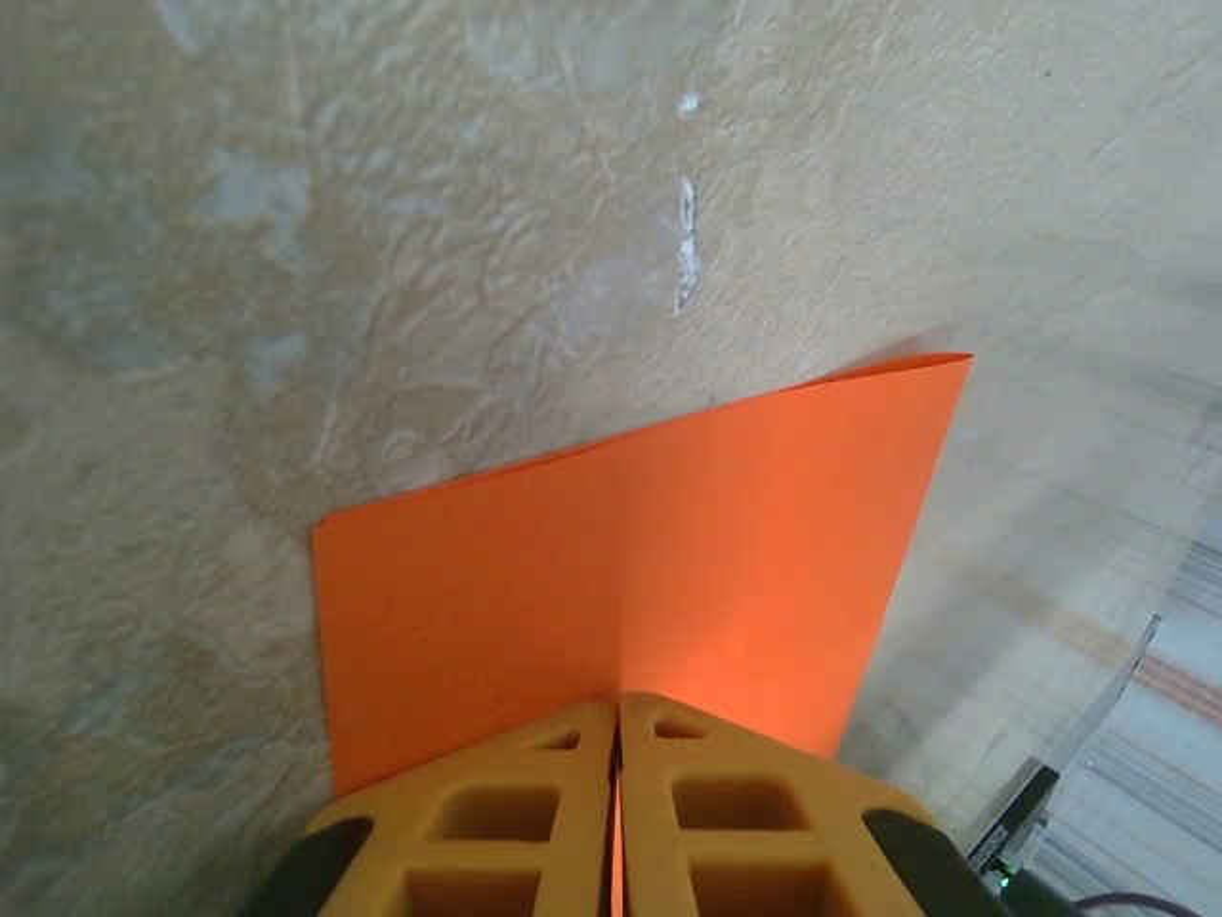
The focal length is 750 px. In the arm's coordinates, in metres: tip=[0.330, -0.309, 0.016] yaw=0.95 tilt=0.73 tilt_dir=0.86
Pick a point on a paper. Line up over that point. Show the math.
Paper: pixel (650, 554)
Going straight down, the gripper lands at: (609, 725)
Gap right in the picture ≈ 0.005 m
Gap up in the picture ≈ 0.026 m
Picture right, in the arm's axes = (cos(yaw), sin(yaw)) = (cos(0.95), sin(0.95)) = (0.582, 0.813)
Picture up, in the arm's axes = (-sin(yaw), cos(yaw)) = (-0.813, 0.582)
Move = gap right * picture right + gap up * picture up = 0.005 * (0.582, 0.813) + 0.026 * (-0.813, 0.582) = (-0.018, 0.019) m
Target = tip + move = (0.330, -0.309) + (-0.018, 0.019) = (0.312, -0.290) m
Length of the move = sqrt((-0.018)^2 + 0.019^2) = 0.026 m
Lined up before moving (within 0.02 m)? 0.026 >= 0.02, so no
